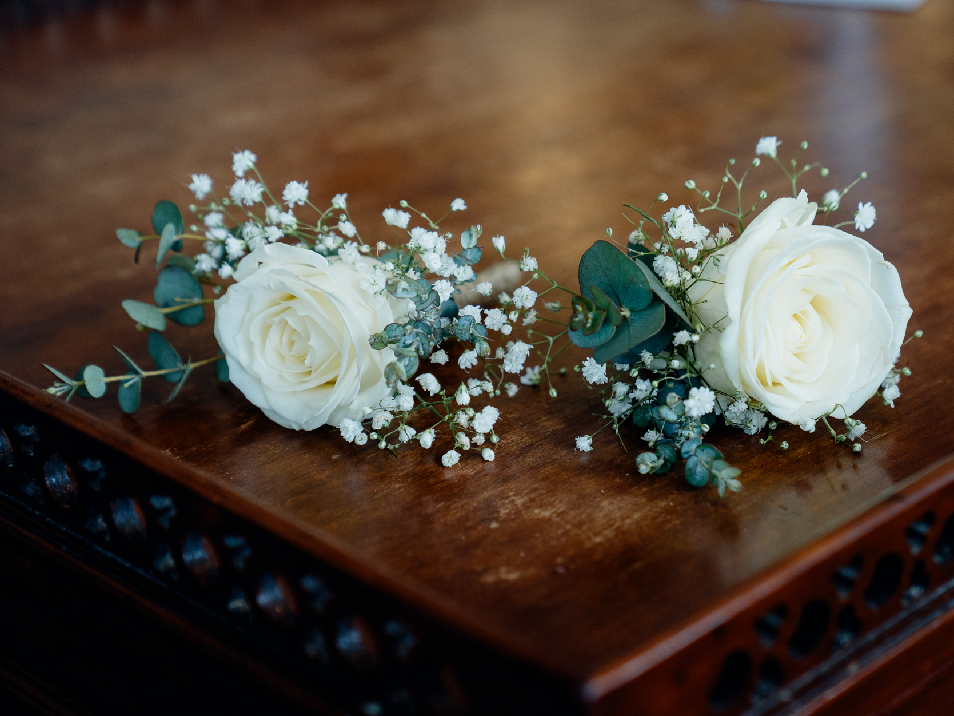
Operator: need width of the white rose at pixel (799, 316)
Give it in cm.
Robot: About 6 cm.
Operator: The white rose at pixel (799, 316) is how far from the round eucalyptus leaf at pixel (614, 277)? Give it in cm.
Robot: About 5 cm.
